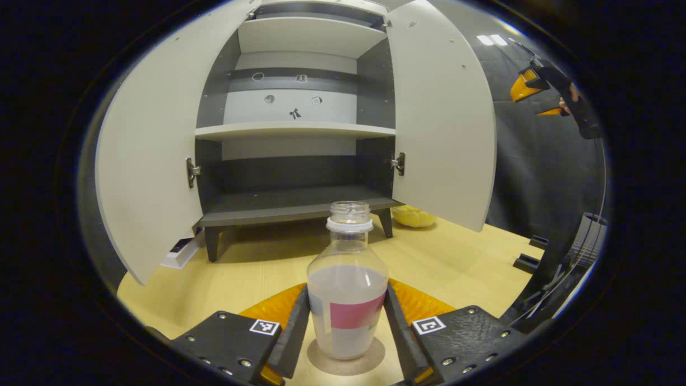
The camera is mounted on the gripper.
| true distance the point at <395, 179> to the point at <311, 305> | 0.41 m. |
| Euclidean the point at <229, 263>–the point at <409, 172> | 0.49 m. |
| the point at <229, 263> z distance from camera | 0.32 m. |
| farther from camera (the point at <346, 225> vs the point at <311, 61>) | The point at <311, 61>. |
